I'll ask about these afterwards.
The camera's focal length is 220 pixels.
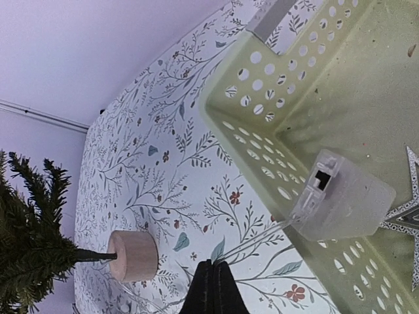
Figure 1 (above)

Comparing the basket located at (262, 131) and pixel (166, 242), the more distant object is pixel (166, 242).
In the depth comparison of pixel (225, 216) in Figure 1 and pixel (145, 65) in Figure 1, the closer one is pixel (225, 216) in Figure 1.
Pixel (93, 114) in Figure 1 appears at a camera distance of 0.738 m.
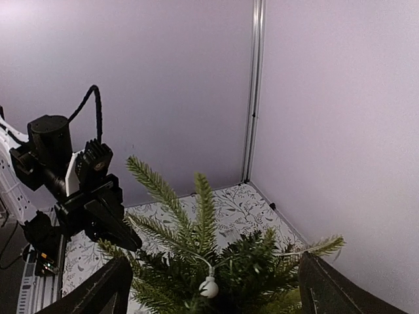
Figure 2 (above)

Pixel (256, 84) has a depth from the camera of 0.762 m.
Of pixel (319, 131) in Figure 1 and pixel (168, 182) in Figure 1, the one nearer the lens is pixel (319, 131) in Figure 1.
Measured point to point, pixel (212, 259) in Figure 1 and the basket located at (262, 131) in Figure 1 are 0.138 m apart.
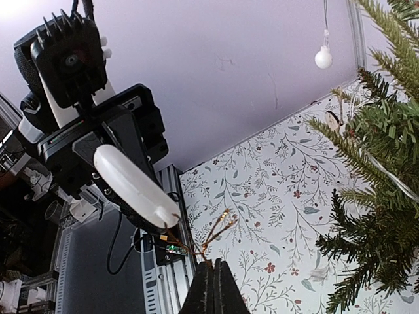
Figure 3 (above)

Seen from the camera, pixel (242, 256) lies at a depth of 0.397 m.
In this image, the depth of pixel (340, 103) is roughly 0.244 m.
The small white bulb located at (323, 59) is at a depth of 0.149 m.
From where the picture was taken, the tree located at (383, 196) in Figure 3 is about 0.124 m away.
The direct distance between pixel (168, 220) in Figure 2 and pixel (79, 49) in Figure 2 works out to 0.601 m.
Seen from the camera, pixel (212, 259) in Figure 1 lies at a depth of 0.215 m.
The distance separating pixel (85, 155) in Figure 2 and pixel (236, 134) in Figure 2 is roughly 0.695 m.
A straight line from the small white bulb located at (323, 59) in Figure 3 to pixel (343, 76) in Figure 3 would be 0.642 m long.
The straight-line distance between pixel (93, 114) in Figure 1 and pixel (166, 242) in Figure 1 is 0.653 m.
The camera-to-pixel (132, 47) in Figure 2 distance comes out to 0.580 m.
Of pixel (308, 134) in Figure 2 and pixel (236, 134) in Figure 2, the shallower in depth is pixel (308, 134) in Figure 2.
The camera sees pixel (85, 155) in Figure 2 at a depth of 0.202 m.
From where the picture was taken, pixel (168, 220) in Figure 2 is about 0.700 m away.
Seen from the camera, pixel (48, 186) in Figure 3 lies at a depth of 1.004 m.
